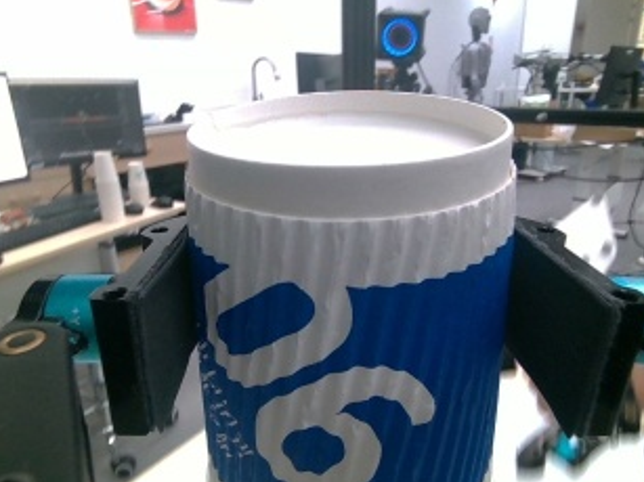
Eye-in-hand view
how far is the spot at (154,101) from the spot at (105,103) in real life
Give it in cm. 121.6cm.
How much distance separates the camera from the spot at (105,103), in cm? 183.6cm.
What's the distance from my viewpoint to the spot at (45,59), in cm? 246.2cm.
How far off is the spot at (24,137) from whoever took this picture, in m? 1.607m.
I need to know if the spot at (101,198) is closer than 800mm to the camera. No.
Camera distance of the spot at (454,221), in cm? 6.9cm.
